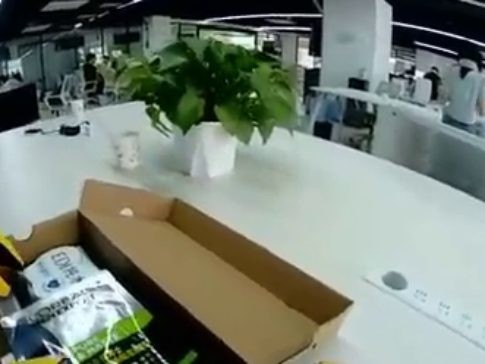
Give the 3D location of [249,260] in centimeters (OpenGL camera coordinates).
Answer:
(1.0, -9.4, -36.4)

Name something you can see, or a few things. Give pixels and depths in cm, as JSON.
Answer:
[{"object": "white power strip", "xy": [447, 310], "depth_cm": 33.5}]

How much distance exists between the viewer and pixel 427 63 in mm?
5248

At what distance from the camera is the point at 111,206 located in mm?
378

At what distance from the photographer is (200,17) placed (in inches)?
234.23

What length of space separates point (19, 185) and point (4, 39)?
6.54m

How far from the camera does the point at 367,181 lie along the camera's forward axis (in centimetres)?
73.8

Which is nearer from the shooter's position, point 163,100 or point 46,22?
point 163,100

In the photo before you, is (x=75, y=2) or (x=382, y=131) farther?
(x=75, y=2)

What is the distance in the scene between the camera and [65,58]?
5.51 metres

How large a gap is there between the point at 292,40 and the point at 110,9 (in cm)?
393.3

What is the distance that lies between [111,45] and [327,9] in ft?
14.98

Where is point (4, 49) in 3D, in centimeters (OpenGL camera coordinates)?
(-468.6, 300.3, -459.5)

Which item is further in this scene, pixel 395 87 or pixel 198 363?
pixel 395 87

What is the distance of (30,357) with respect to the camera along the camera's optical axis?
16.2 cm

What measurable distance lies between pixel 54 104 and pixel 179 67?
16.178 feet

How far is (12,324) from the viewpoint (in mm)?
183

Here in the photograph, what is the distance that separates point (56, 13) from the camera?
197.03 inches
